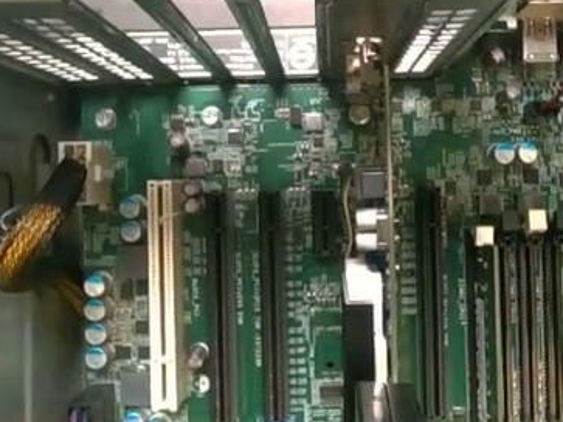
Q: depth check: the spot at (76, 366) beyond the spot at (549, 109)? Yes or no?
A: yes
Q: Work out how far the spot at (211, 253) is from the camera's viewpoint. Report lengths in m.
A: 0.244 m.
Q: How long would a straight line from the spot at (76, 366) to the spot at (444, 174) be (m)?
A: About 0.164 m.
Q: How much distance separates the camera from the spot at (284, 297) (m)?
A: Estimated at 0.243 m.
